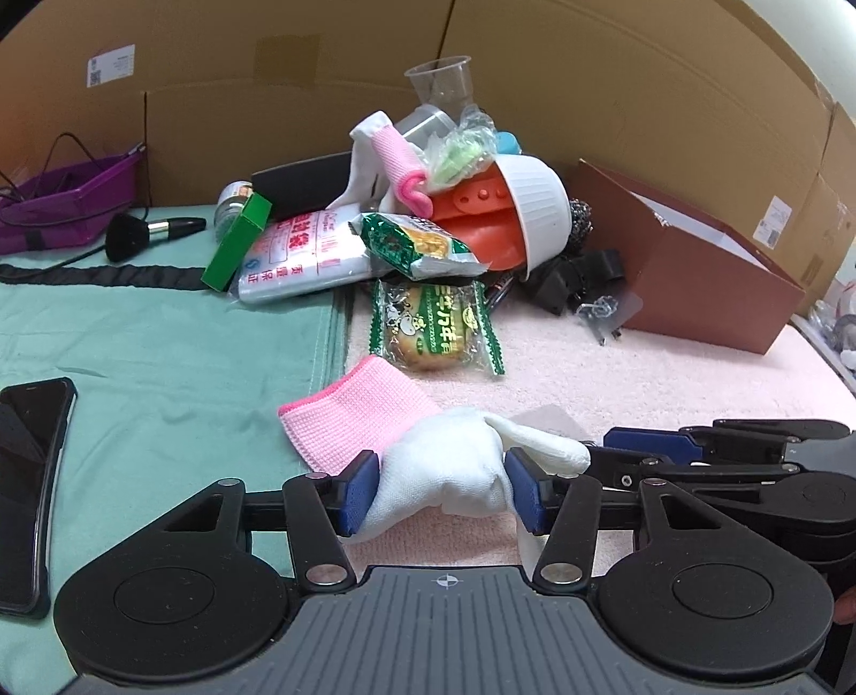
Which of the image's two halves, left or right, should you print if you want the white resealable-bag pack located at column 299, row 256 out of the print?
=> Right.
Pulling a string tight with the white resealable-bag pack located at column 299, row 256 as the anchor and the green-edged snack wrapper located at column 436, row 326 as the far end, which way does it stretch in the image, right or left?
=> Right.
